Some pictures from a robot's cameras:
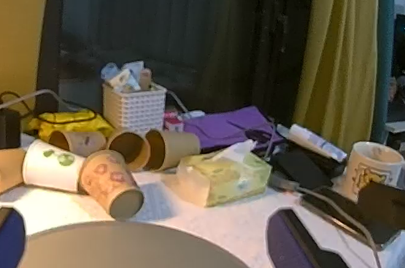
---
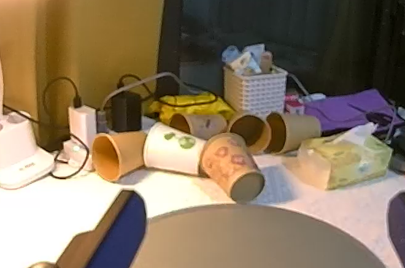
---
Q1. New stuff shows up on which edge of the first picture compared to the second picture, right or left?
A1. Right.

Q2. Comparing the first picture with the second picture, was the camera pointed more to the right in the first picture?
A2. Yes.

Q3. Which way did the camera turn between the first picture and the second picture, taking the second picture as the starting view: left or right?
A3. Right.

